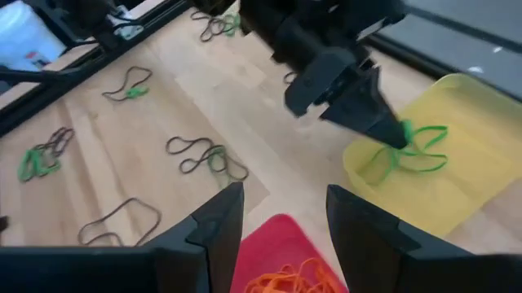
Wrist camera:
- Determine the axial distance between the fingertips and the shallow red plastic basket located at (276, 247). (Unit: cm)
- The shallow red plastic basket located at (276, 247): 16.2 cm.
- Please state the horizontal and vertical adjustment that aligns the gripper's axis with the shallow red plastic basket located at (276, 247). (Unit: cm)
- To line the gripper up with the shallow red plastic basket located at (276, 247) in its own frame, it should move 0.7 cm to the right and 17.0 cm down.
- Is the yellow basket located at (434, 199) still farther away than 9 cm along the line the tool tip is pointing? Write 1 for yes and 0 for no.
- 1
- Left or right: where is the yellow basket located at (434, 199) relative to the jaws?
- Looks like right.
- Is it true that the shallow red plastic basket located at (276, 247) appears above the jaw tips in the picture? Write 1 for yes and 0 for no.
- 0.
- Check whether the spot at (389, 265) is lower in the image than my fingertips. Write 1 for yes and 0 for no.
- 1.
